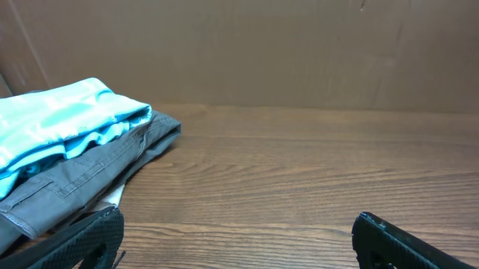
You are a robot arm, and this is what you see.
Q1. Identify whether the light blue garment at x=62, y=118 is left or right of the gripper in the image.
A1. left

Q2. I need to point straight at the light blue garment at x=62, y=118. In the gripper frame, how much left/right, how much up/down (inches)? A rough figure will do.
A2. left 9, down 2

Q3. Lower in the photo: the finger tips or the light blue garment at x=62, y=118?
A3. The finger tips

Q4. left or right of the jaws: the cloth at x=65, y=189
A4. left

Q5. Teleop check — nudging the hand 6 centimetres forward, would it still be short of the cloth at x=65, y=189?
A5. Yes

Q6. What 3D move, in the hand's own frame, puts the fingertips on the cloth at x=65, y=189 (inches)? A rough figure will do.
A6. left 7, down 4, forward 5

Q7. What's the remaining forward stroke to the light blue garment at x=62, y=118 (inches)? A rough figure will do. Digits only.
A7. 9

